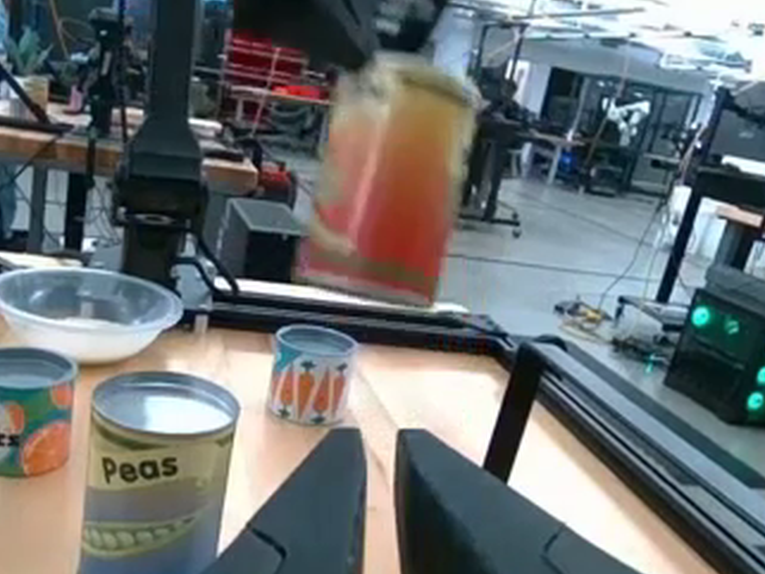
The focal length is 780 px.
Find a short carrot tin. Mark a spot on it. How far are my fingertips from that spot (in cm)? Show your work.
Where the fingertips would meet: at (381, 470), depth ~ 10.9 cm
Short carrot tin: at (311, 372), depth ~ 56.8 cm
Forward = object depth - fingertip depth = 56.8 - 10.9 = 45.9 cm
Right of the fingertips ~ -0.7 cm
Down from the fingertips ~ 0.6 cm
Total distance = sqrt(forward**2 + right**2 + down**2) = sqrt(45.9**2 + (-0.7)**2 + 0.6**2) = 45.9 cm
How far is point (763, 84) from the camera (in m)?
3.509
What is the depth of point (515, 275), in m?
4.547
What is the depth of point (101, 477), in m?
0.336
